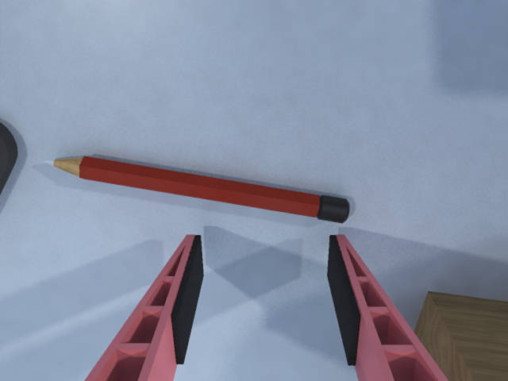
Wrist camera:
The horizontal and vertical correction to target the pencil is 0.7 inches left and 0.9 inches up.
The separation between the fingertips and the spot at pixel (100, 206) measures 2.2 inches.
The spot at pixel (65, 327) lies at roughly 6.4 inches from the camera.
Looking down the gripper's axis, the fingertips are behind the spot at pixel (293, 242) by 0.3 inches.
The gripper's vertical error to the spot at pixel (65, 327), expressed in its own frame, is 1.6 inches down.
